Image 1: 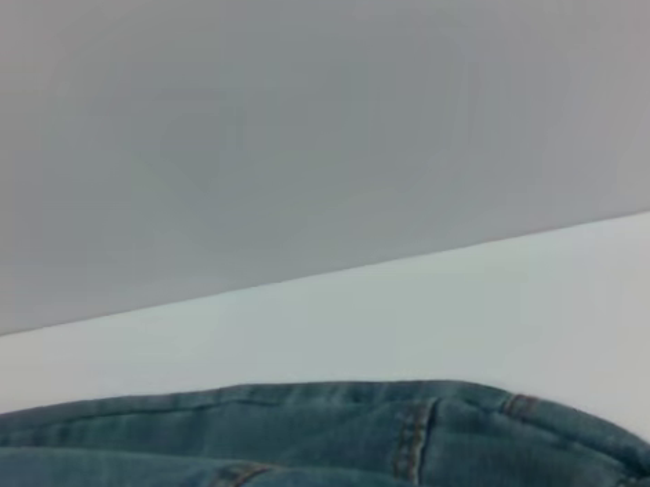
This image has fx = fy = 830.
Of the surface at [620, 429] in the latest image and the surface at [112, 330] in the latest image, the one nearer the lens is the surface at [620, 429] in the latest image.
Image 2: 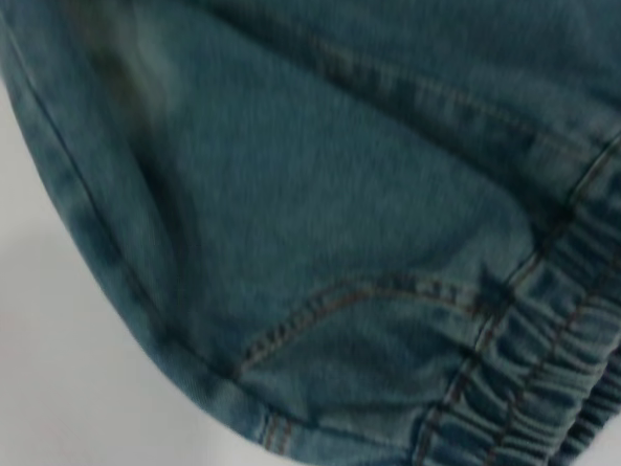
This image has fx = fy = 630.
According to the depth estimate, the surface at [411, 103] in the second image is 29.2 cm from the camera.
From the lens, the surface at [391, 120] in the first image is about 33.9 cm away.
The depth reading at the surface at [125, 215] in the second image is 31.7 cm.
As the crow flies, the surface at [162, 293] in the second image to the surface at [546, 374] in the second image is 17.7 cm.
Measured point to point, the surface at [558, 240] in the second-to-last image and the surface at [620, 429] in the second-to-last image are 10.3 cm apart.
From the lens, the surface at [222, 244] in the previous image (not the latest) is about 43.0 cm away.
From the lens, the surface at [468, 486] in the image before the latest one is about 29.6 cm away.
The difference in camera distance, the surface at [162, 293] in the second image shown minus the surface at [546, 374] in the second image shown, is 5.9 cm.
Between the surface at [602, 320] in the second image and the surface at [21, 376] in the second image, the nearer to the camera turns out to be the surface at [602, 320] in the second image.
